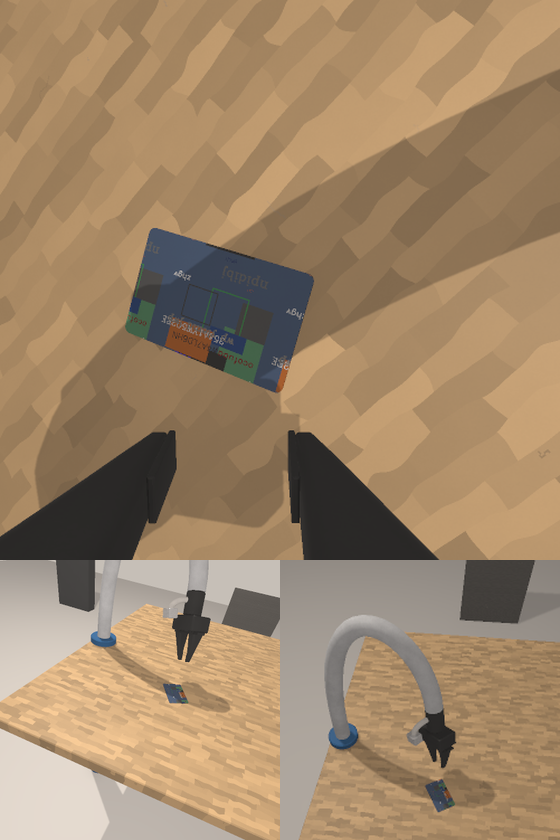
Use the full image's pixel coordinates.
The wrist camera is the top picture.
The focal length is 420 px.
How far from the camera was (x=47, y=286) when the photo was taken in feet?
0.737

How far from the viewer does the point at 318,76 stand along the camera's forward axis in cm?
17.9

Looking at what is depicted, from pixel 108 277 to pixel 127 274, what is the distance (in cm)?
1.1

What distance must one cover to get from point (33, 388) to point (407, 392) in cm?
19.6

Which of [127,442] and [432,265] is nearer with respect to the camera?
[432,265]

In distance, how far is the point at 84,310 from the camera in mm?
217

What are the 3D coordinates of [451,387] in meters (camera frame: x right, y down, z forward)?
(0.065, 0.041, 0.162)

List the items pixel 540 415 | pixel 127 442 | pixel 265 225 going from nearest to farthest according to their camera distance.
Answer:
1. pixel 540 415
2. pixel 265 225
3. pixel 127 442

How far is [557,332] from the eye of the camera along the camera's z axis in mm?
151

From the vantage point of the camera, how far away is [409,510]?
166 mm

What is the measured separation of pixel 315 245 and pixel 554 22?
0.118 m

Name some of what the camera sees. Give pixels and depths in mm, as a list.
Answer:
- card (219, 307): 192 mm

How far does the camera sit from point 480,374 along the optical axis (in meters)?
0.159

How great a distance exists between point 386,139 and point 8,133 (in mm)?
210

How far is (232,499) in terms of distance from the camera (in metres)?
0.190

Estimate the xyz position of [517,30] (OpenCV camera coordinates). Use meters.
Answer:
(0.088, -0.092, 0.155)

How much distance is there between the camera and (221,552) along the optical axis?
0.628 feet

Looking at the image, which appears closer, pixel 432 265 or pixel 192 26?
pixel 432 265
